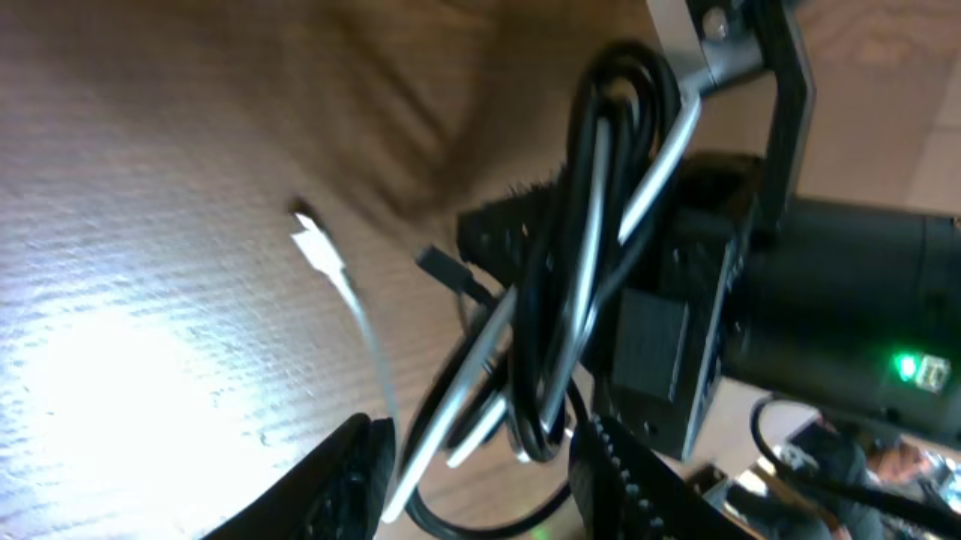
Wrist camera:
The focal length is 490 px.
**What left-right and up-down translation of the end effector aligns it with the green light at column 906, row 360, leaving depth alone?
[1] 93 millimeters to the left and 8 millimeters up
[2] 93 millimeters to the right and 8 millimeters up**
2

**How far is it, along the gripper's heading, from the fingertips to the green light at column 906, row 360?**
15 millimeters

